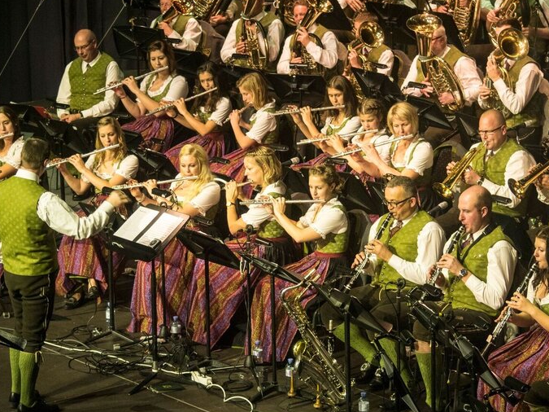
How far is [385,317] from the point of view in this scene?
12.3 meters

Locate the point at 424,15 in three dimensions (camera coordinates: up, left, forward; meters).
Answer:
(1.39, -1.10, 15.73)

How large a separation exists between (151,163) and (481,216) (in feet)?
13.2

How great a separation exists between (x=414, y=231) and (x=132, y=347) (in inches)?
101

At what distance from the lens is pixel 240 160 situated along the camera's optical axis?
16.3 metres

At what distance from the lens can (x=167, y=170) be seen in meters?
15.2

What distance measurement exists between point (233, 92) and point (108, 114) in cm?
114

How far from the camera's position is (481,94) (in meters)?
15.0

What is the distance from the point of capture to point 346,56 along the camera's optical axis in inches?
680

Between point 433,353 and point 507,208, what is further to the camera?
point 507,208

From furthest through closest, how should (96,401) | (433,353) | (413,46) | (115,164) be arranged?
(413,46)
(115,164)
(96,401)
(433,353)

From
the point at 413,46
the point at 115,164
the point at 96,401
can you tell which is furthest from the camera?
the point at 413,46

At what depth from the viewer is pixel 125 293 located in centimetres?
1623

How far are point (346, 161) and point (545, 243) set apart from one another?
13.1 feet

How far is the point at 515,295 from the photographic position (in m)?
11.0

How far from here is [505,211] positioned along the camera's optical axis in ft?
44.5

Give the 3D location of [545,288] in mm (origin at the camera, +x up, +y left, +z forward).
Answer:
(-437, -1433, 11330)

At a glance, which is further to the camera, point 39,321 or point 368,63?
point 368,63

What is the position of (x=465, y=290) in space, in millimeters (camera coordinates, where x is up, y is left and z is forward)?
(-471, -1070, 11990)

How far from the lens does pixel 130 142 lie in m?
16.3

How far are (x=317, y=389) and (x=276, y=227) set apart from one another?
6.21 ft

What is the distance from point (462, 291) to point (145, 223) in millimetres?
1889

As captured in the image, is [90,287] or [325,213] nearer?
[325,213]
